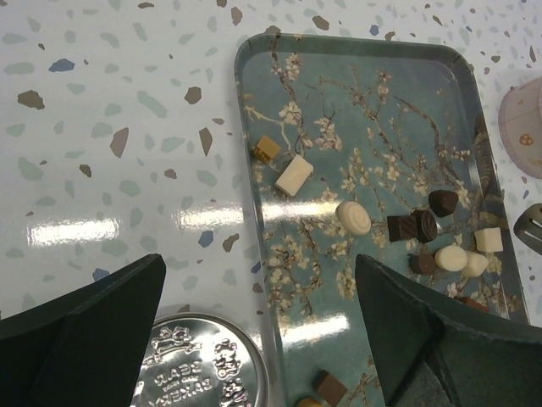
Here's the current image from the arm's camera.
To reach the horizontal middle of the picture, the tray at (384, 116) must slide left.
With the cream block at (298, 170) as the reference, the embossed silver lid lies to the left in the picture.
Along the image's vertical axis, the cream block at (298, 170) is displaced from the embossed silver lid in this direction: up.
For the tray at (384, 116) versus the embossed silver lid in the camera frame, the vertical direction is up.
